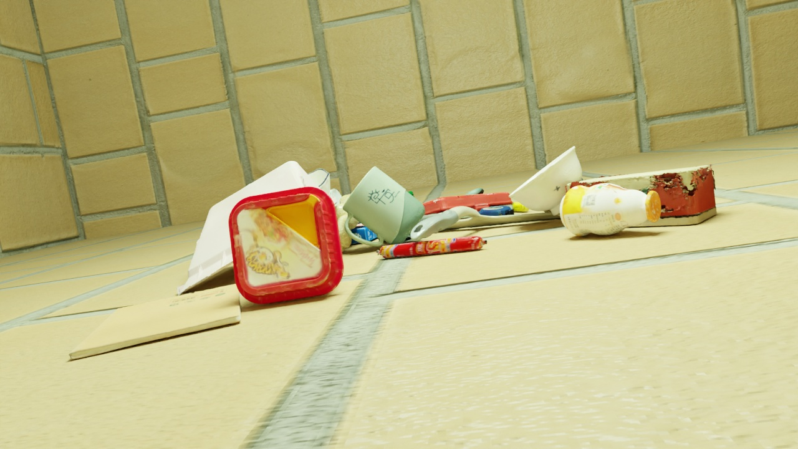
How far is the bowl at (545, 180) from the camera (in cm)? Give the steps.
Edge pixels: (511, 199), (575, 149)
Physical span ≈ 12.0 cm
Span in pixels = √((575 − 511)² + (199 − 149)²) = 81 px
Focal length ≈ 570 px
Depth = focal length × physical span / span in pixels = 570 × 12.0 / 81 = 84.4 cm
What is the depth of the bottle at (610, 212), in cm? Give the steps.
Edge pixels: (559, 211), (661, 208)
Physical span ≈ 12.1 cm
Span in pixels = √((661 − 559)² + (211 − 208)²) = 102 px
Depth = focal length × physical span / span in pixels = 570 × 12.1 / 102 = 67.6 cm
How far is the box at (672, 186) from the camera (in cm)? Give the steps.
Edge pixels: (567, 187), (713, 170)
Physical span ≈ 18.9 cm
Span in pixels = √((713 − 567)² + (187 − 170)²) = 147 px
Depth = focal length × physical span / span in pixels = 570 × 18.9 / 147 = 73.3 cm
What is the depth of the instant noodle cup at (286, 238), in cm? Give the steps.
Edge pixels: (286, 189), (286, 301)
Physical span ≈ 12.6 cm
Span in pixels = 301 − 189 = 112 px
Depth = focal length × physical span / span in pixels = 570 × 12.6 / 112 = 64.1 cm
